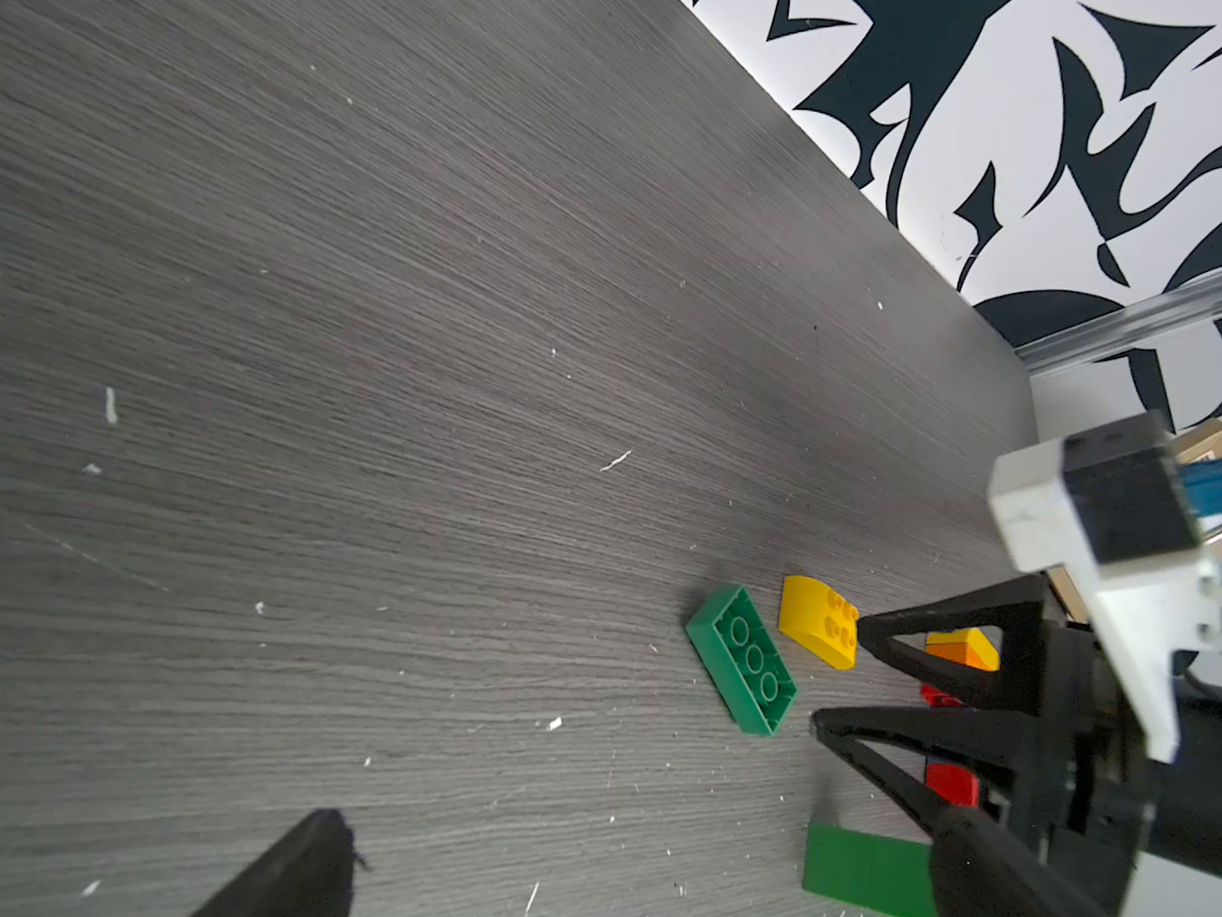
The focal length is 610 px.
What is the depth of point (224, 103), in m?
0.212
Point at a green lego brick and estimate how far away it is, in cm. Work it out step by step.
Location: (727, 630)
Edges: (709, 598), (778, 725)
Size in the image = √((778 - 709)² + (725 - 598)²) = 145 px
Real size ≈ 6.9 cm
Distance from the camera = focal length · real size / size in the image = 610 · 6.9 / 145 = 29.0 cm
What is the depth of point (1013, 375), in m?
0.771
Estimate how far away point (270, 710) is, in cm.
18.3
